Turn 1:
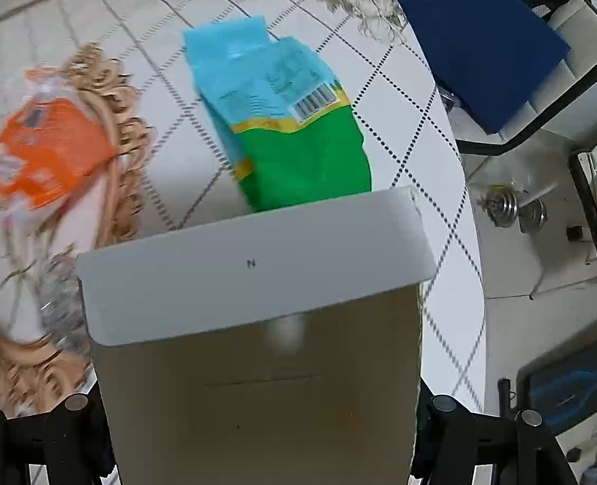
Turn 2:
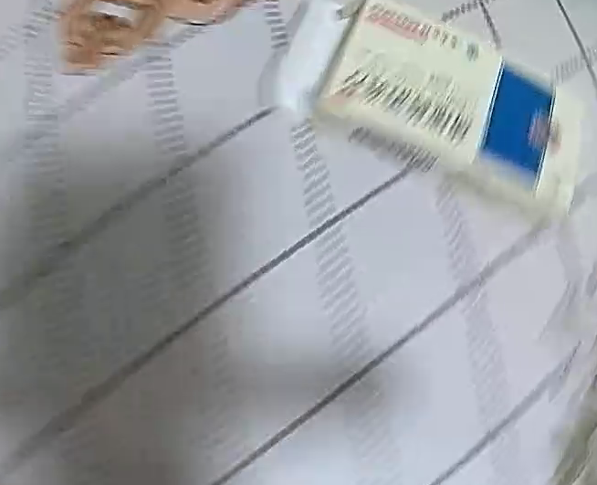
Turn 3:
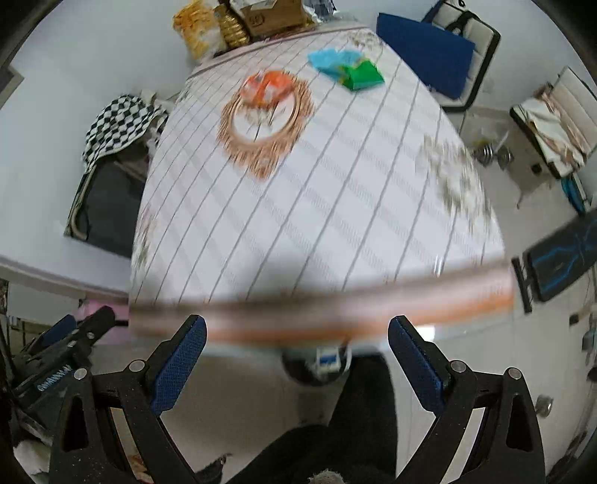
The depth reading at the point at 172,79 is 80.7 cm.
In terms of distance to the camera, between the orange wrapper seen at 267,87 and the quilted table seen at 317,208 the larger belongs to the orange wrapper.
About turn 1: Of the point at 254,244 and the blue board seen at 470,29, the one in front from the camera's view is the point at 254,244.
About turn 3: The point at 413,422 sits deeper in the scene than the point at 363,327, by 46.5 cm.
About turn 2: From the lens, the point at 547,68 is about 28.4 cm away.
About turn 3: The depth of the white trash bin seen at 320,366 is 69.9 cm.
